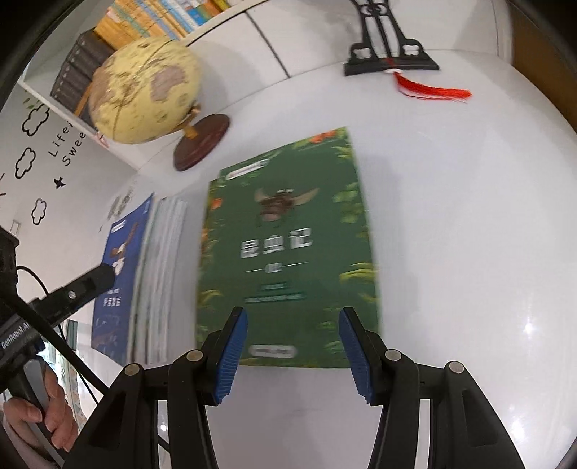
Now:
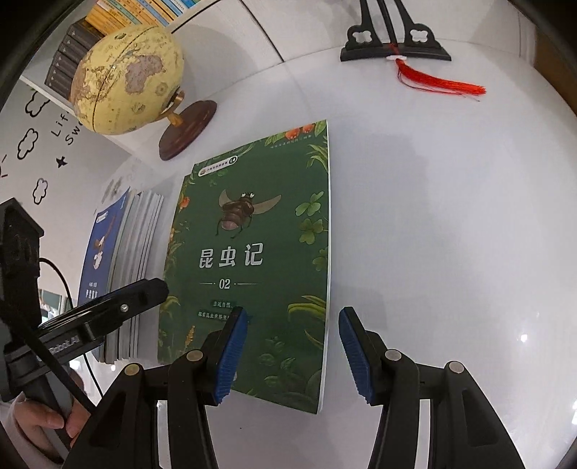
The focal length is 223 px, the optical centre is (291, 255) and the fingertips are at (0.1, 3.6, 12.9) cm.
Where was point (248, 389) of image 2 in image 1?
[308, 360]
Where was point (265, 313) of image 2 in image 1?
[318, 285]
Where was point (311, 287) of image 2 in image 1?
[360, 256]
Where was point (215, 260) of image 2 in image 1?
[259, 249]
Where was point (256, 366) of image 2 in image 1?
[315, 334]
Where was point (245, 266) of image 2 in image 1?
[293, 249]
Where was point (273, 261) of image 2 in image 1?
[321, 241]
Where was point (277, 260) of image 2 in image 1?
[324, 239]
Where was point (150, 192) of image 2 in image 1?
[174, 198]
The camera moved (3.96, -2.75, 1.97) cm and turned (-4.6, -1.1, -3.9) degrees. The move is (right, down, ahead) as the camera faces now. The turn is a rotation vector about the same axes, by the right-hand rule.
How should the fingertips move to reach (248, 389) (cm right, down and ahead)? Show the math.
Same point in image 1: (308, 360)
Lens distortion: too large to triangulate
Estimated depth: about 13.2 cm
Right of the camera: about -3.0 cm
Down from the camera: about 9.3 cm
Offset = (right, down, depth) - fingertips = (-3.0, 9.3, 13.2) - (0.1, 3.6, 12.9) = (-3.1, 5.7, 0.3) cm
Between the fingers? no
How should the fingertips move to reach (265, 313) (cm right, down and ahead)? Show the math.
Same point in image 1: (318, 285)
Lens distortion: small
Corrected for the turn = (318, 285) rotated by (4.6, 1.1, 3.9) degrees = (321, 269)
Shift in x = 321 - 265 = 56 px
Pixels from centre = 321 - 291 = 30 px
Depth = (focal length * move right - pixels from centre * move ahead) / shift = (223 * 3.96 - 30 * 1.97) / 56 = (883.08 - 59.1) / 56 = 823.98 / 56 = 14.7 cm
Right of the camera = (x - centre x) * depth / focal length = (265 - 291) * 14.7 / 223 = -1.7 cm
Down from the camera = (y - centre y) * depth / focal length = (313 - 255) * 14.7 / 223 = 3.8 cm
Offset = (right, down, depth) - fingertips = (-1.7, 3.8, 14.7) - (0.1, 3.6, 12.9) = (-1.8, 0.2, 1.8) cm
Between the fingers? no
